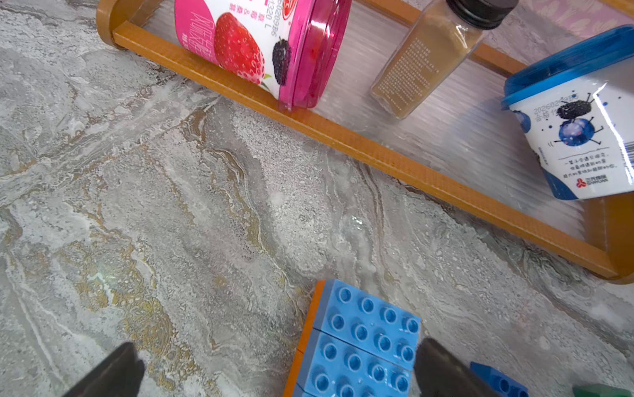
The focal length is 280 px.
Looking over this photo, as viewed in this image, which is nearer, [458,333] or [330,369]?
[330,369]

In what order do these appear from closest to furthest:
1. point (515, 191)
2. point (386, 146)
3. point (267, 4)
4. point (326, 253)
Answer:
point (267, 4) < point (326, 253) < point (386, 146) < point (515, 191)

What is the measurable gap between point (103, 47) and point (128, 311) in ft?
0.677

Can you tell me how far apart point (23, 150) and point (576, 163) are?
438mm

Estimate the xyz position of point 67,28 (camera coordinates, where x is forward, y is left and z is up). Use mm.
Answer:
(214, 214, 137)

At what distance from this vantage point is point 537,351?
27.1cm

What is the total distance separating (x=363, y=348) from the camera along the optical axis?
183mm

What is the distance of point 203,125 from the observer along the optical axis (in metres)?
0.230

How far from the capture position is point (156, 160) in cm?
21.0

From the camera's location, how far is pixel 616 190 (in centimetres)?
26.0

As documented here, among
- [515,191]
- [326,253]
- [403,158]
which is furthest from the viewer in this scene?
[515,191]

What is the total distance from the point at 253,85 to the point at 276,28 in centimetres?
5.6

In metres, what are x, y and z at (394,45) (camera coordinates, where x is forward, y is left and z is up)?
(0.313, -0.080, 0.152)

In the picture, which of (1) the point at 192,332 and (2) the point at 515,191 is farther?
(2) the point at 515,191

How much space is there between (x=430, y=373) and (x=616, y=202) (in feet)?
1.098

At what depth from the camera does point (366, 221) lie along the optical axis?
10.00 inches

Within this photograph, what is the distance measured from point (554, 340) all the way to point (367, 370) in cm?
20.1

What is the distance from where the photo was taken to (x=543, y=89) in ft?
0.865

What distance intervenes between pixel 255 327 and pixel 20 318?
14.9cm

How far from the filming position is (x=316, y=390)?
167 mm

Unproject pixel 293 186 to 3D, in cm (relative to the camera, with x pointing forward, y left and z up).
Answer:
(24.2, 2.1, 1.0)

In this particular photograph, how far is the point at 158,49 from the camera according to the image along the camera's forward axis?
0.210 metres

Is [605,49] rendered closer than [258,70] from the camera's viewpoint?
No
